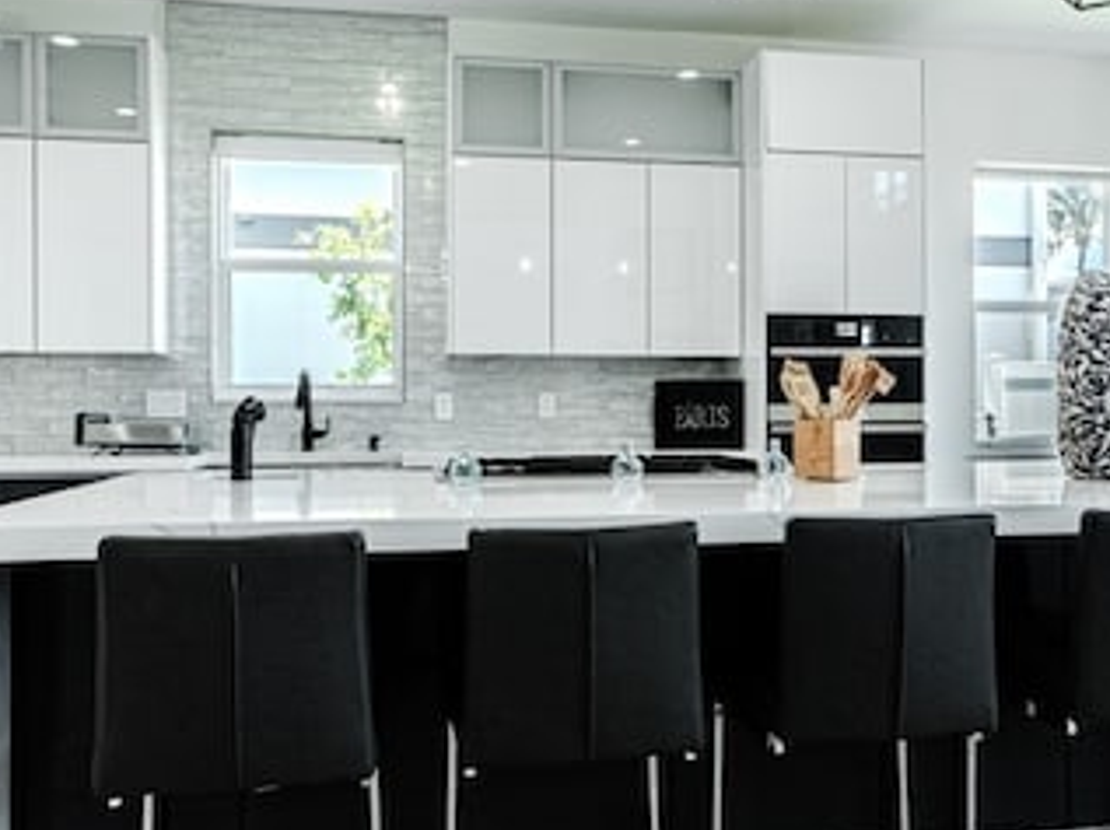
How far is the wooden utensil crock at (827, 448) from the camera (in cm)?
305.5
